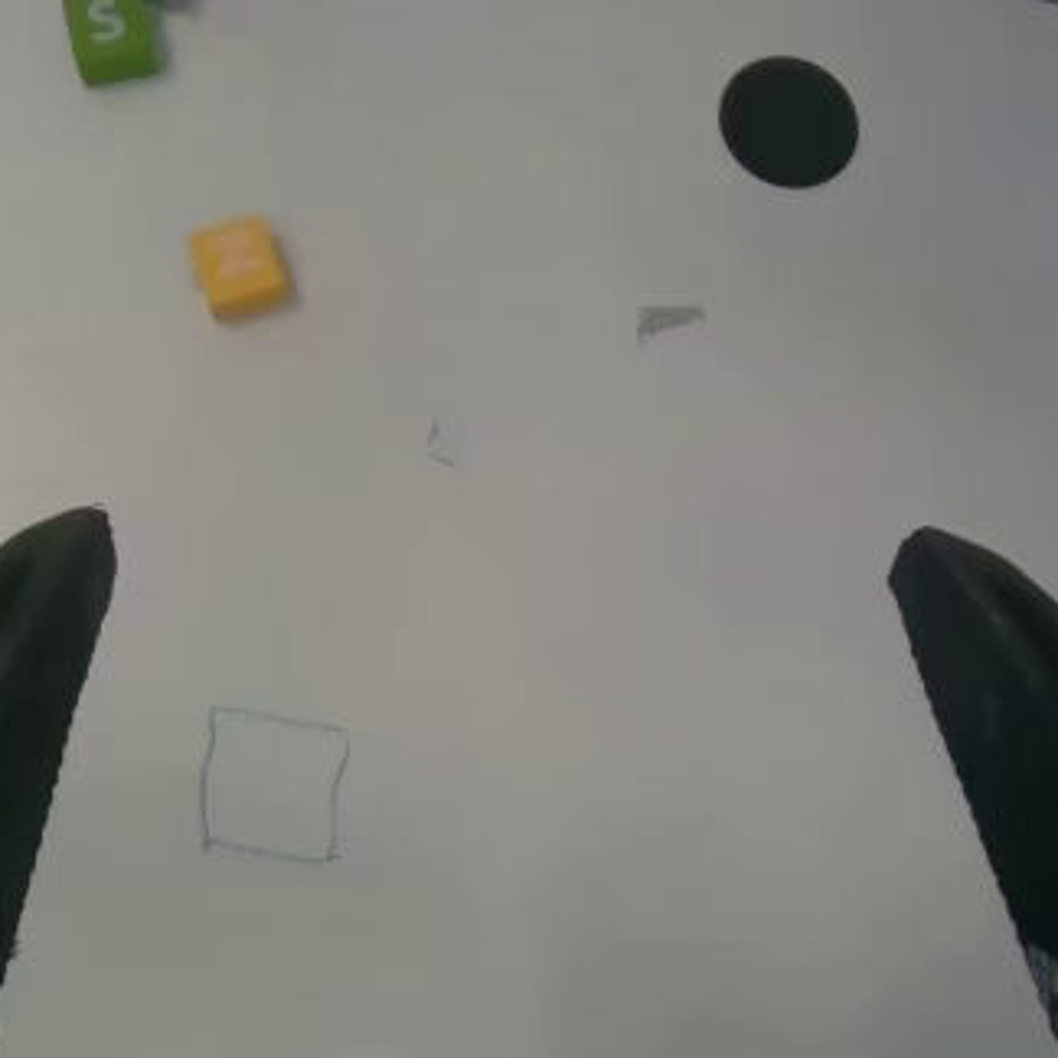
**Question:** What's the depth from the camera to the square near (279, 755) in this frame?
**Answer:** 379 mm

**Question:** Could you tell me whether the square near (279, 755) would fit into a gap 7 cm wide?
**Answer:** yes

